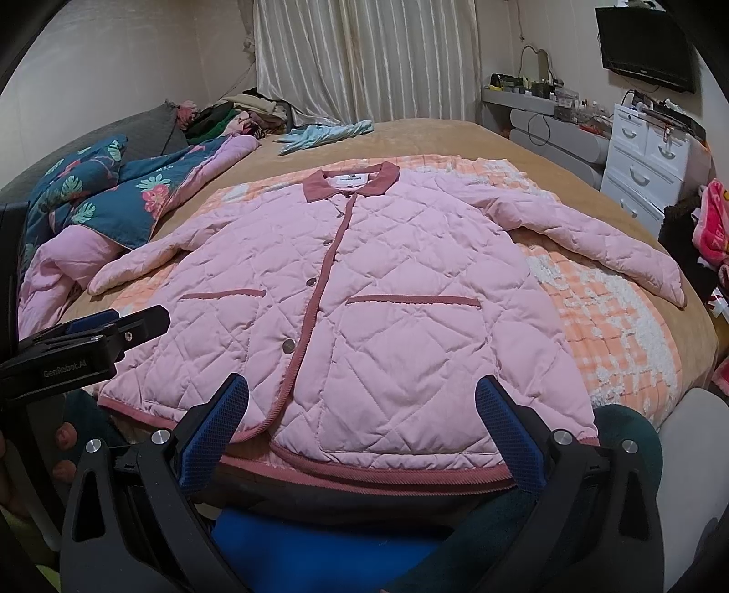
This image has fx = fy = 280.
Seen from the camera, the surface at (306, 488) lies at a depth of 21.1 cm.
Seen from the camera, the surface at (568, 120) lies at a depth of 133.3 cm.
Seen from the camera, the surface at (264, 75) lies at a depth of 197.3 cm.
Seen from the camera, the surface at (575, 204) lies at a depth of 49.1 cm.
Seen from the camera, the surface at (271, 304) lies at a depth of 31.2 cm.
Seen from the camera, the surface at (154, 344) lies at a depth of 29.0 cm.
